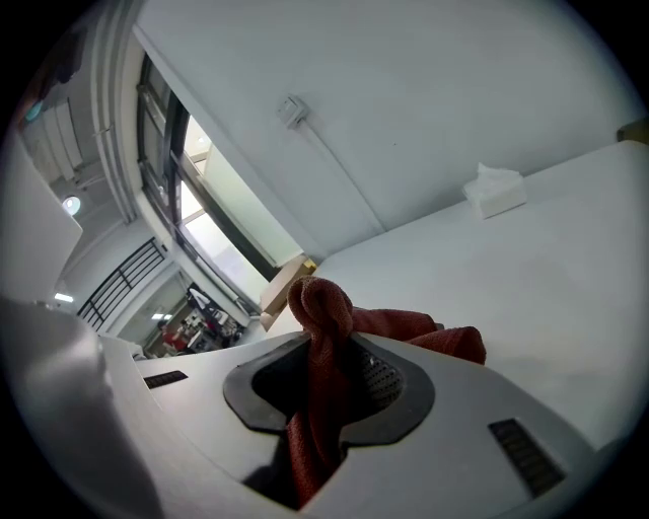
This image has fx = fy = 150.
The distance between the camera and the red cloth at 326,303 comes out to 9.8 cm.
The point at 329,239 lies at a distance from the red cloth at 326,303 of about 54.1 cm.
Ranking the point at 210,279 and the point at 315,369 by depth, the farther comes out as the point at 210,279.
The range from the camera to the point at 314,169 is 47.4 cm.
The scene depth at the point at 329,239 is 62.8 cm.
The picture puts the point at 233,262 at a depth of 261.8 cm.
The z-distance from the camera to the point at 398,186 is 40.8 cm.
